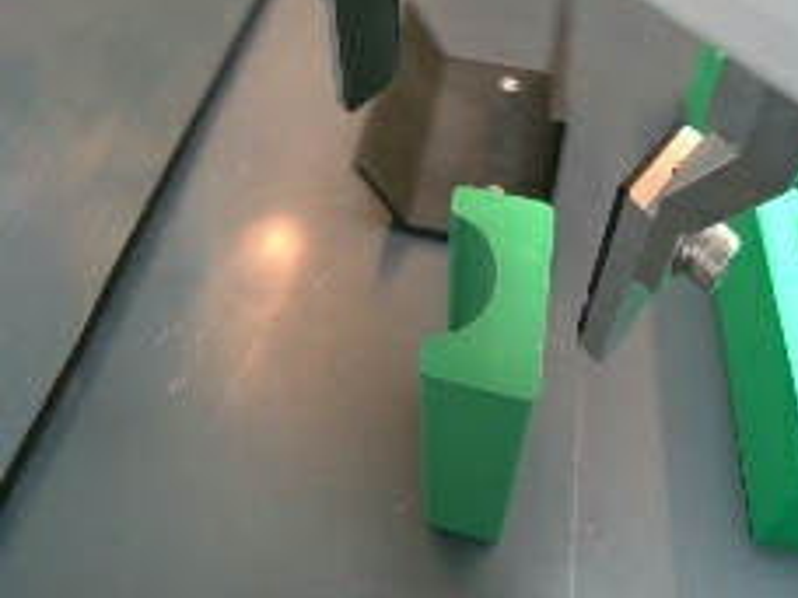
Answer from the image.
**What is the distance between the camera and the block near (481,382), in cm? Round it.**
Approximately 16 cm.

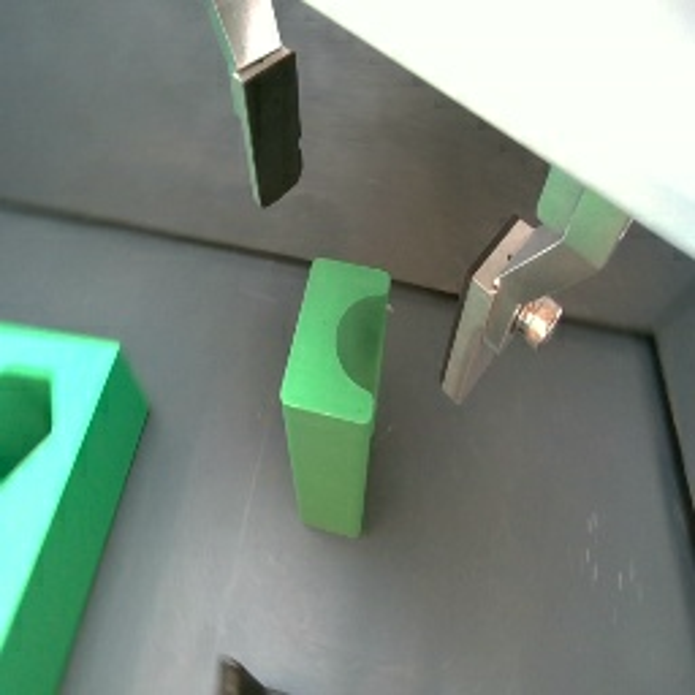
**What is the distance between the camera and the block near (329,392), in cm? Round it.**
Approximately 16 cm.

